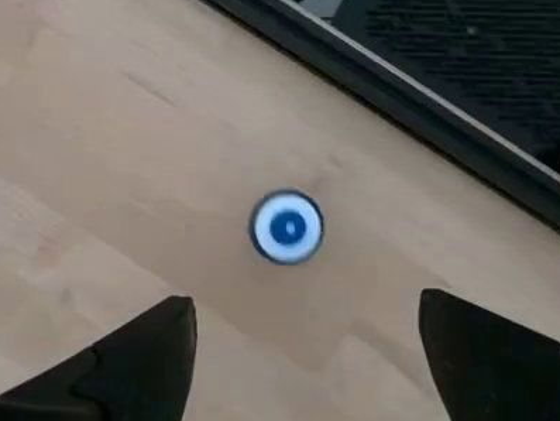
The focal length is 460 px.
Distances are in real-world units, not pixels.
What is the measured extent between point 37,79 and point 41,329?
168 mm

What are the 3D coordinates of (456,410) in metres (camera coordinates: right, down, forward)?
(0.035, 0.040, 0.090)

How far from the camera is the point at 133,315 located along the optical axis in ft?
0.972

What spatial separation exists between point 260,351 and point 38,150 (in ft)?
0.655

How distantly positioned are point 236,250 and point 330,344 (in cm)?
8.6

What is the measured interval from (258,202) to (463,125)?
0.452ft

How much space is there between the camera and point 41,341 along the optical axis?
0.295 meters

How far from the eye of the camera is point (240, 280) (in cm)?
29.7

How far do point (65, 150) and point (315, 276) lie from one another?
0.612 ft

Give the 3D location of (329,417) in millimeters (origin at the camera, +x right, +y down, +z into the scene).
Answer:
(32, 135, 292)

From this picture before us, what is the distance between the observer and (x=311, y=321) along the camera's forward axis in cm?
29.6

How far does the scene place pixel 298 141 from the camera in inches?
11.91

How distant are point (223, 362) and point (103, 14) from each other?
247mm

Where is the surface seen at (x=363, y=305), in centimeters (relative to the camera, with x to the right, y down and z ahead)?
(5.4, 6.2, 29.6)

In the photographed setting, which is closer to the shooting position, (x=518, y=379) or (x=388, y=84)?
(x=518, y=379)

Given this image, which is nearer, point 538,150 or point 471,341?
point 471,341

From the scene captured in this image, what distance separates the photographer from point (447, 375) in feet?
0.302

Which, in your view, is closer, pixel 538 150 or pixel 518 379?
pixel 518 379

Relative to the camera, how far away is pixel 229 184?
0.988 ft

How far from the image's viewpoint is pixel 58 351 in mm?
295

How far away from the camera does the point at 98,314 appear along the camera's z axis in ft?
0.972
